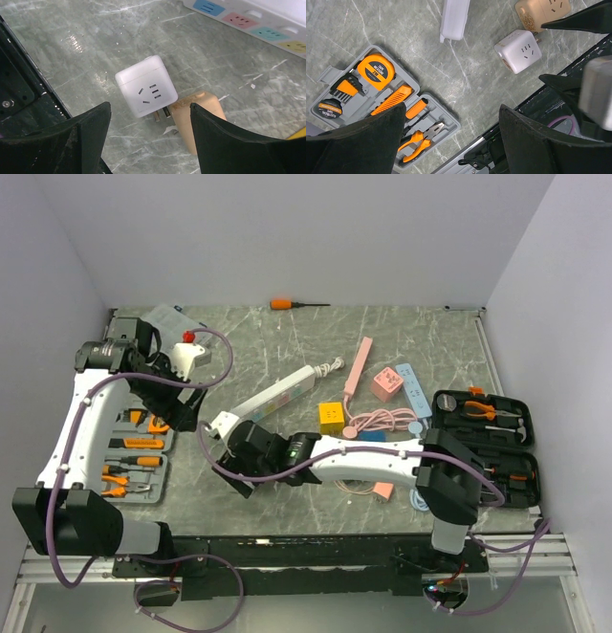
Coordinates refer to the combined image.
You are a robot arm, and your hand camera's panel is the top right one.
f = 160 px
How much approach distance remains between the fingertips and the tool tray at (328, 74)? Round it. 11 cm
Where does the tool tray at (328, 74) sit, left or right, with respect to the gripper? left
